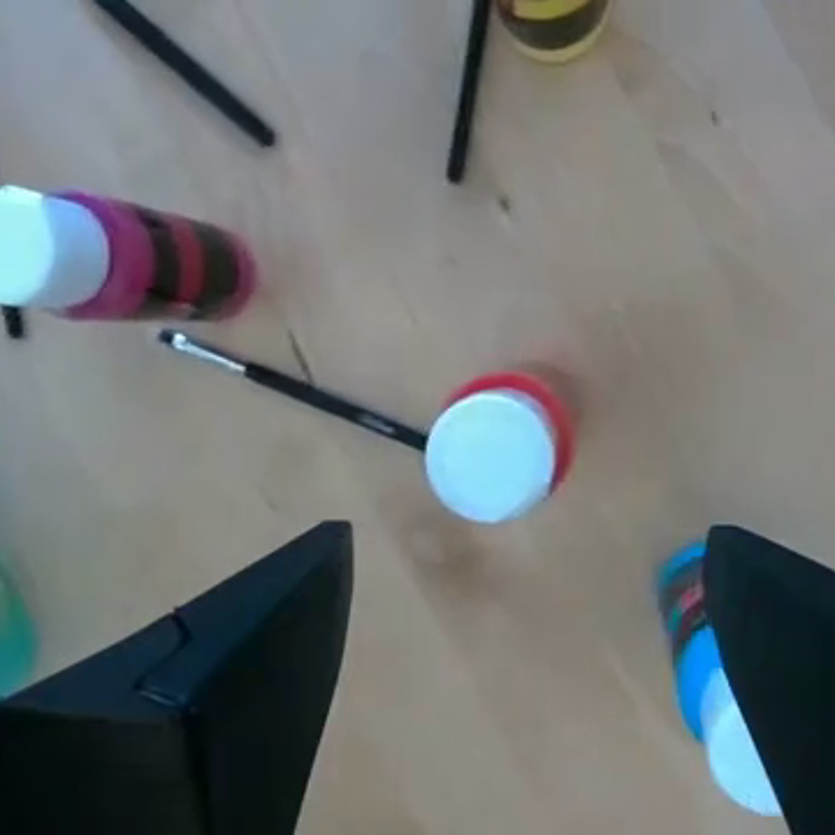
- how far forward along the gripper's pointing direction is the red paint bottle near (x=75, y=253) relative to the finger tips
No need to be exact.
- Approximately 8 cm
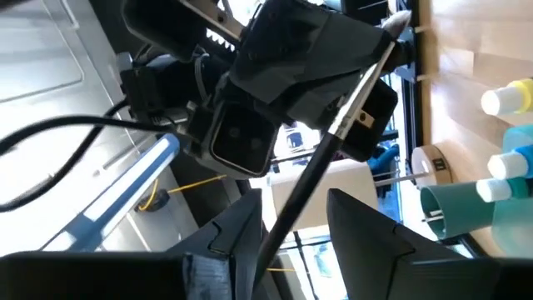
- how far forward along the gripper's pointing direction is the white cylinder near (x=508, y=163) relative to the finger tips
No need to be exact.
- Approximately 16 cm
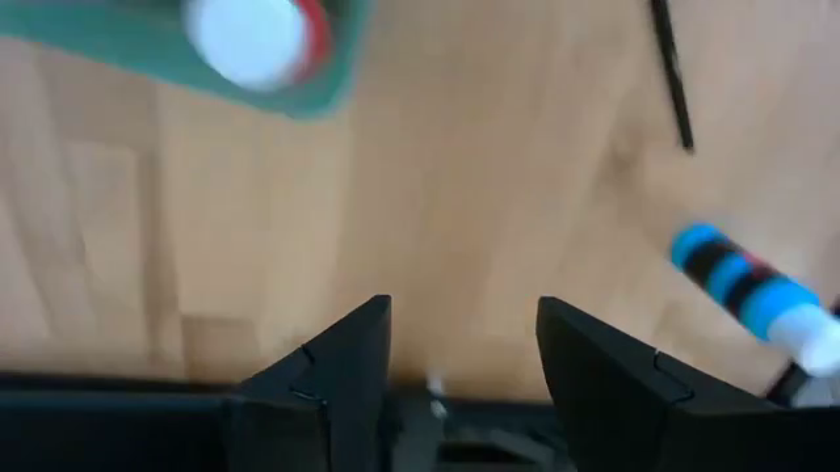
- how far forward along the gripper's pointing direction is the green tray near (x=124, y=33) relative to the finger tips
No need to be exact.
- Approximately 11 cm
